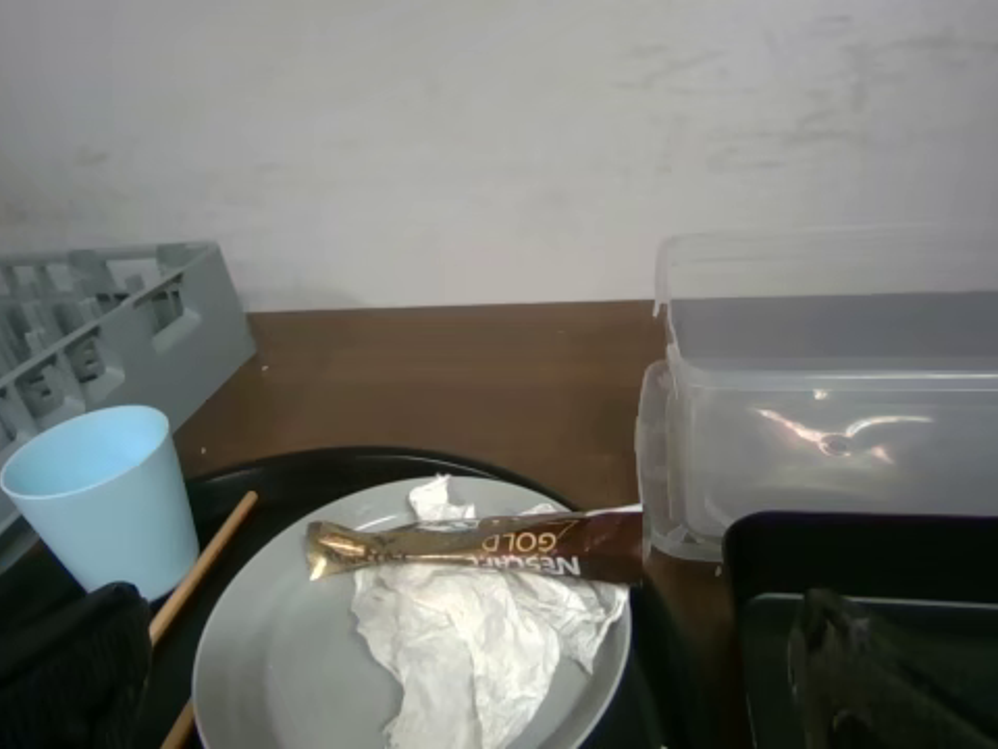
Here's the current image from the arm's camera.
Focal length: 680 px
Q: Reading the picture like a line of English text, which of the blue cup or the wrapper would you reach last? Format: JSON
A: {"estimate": "the wrapper"}
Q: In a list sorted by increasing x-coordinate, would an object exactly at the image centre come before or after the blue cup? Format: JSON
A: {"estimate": "after"}
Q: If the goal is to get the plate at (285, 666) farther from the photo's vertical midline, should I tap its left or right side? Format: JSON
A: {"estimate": "right"}
